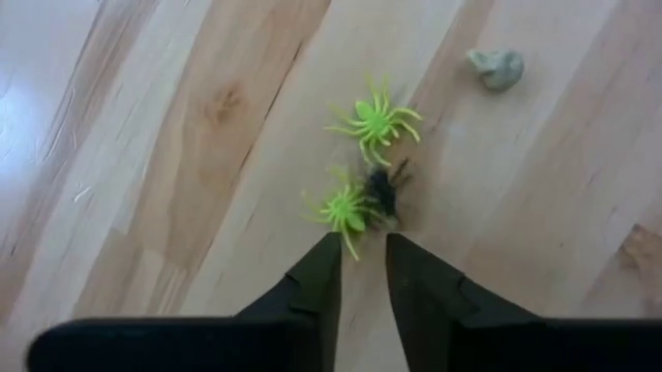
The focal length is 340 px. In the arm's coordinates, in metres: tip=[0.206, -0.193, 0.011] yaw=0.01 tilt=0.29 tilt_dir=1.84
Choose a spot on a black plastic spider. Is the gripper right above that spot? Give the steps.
Black plastic spider: pixel (385, 193)
Spot straight below the gripper: (364, 235)
Error right in the picture ≈ 0.008 m
Error up in the picture ≈ 0.016 m
Picture right, in the arm's axes = (cos(yaw), sin(yaw)) = (cos(0.01), sin(0.01)) = (1.000, 0.010)
Picture up, in the arm's axes = (-sin(yaw), cos(yaw)) = (-0.010, 1.000)
Move = error right · picture right + error up · picture up = 0.008 · (1.000, 0.010) + 0.016 · (-0.010, 1.000) = (0.008, 0.016) m
Goal = tip + move = (0.206, -0.193) + (0.008, 0.016) = (0.214, -0.177) m
Distance to move = √(0.008² + 0.016²) = 0.018 m
Lined up (within 0.02 m)? 0.018 < 0.02, so yes
